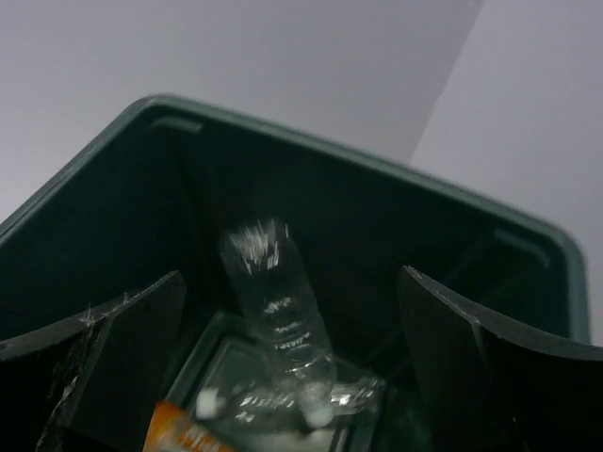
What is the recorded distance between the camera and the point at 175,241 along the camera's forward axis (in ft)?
1.07

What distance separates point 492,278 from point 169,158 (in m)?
0.25

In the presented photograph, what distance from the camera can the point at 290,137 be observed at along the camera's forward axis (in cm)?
24.4

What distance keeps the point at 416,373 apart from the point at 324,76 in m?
0.39

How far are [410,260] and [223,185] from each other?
0.16 metres

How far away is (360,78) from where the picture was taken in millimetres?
460

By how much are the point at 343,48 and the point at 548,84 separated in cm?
21.0

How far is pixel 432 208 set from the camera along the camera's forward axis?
0.25 meters

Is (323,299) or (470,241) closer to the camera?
(470,241)

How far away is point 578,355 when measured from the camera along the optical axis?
0.205ft

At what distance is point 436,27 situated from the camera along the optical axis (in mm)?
428

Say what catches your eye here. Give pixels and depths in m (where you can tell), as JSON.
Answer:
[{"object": "orange label", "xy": [179, 434]}, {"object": "clear bottle", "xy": [278, 302]}, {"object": "bin", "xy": [528, 235], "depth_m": 0.235}]

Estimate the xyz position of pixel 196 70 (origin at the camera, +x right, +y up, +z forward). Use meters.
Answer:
(-0.114, 0.168, 0.393)

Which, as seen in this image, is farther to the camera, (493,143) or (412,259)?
(493,143)

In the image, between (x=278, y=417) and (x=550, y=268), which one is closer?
(x=550, y=268)

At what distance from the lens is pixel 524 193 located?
0.39m

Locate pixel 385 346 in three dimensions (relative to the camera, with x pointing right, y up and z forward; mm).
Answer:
(82, -117, 371)

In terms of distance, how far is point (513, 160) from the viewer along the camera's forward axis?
39.4 cm
